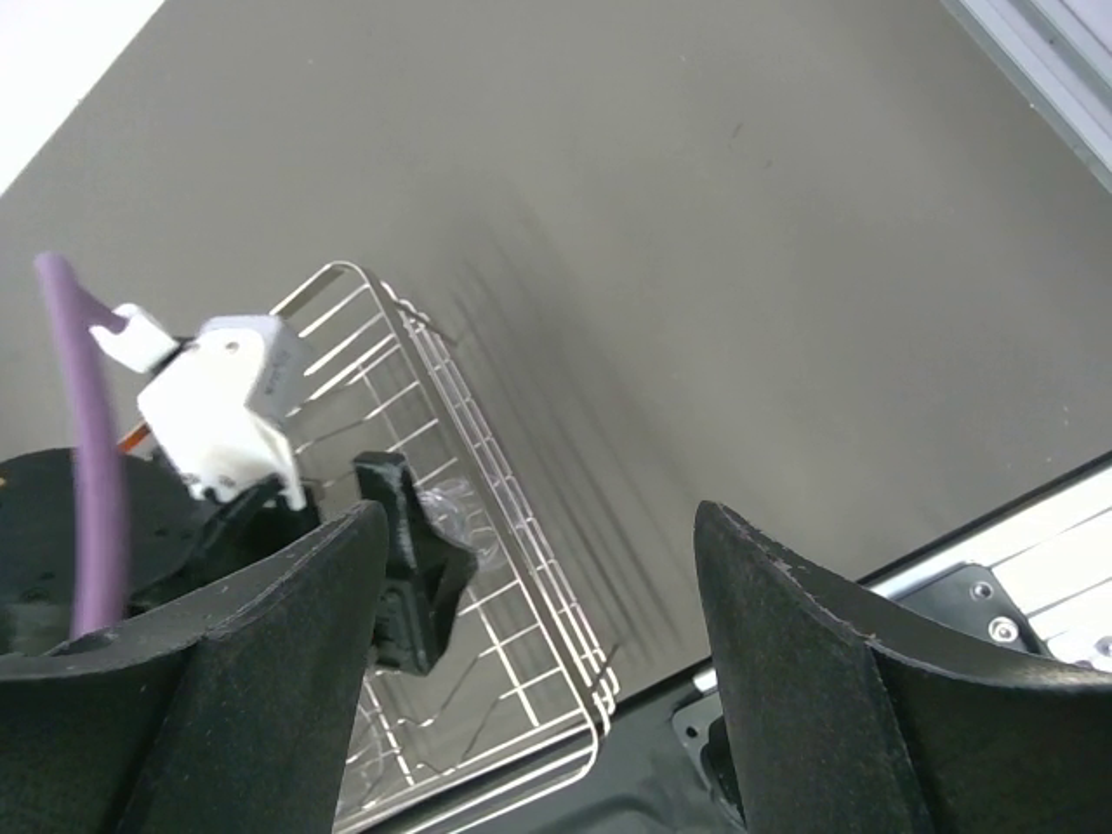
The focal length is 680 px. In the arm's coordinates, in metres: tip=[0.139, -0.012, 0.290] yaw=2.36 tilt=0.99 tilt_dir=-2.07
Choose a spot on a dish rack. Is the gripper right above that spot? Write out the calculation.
Dish rack: pixel (523, 687)
Spot straight below the gripper: (728, 484)
Error right in the image ≈ -0.136 m
Error up in the image ≈ -0.138 m
Image right, in the arm's axes = (cos(yaw), sin(yaw)) = (cos(2.36), sin(2.36)) = (-0.710, 0.704)
Image up, in the arm's axes = (-sin(yaw), cos(yaw)) = (-0.704, -0.710)
Move = error right · image right + error up · image up = -0.136 · (-0.710, 0.704) + (-0.138) · (-0.704, -0.710) = (0.194, 0.002) m
Goal = tip + move = (0.139, -0.012) + (0.194, 0.002) = (0.333, -0.010) m
Length of the move = √(0.194² + 0.002²) = 0.194 m
Lined up (within 0.02 m)? 0.194 ≥ 0.02, so no
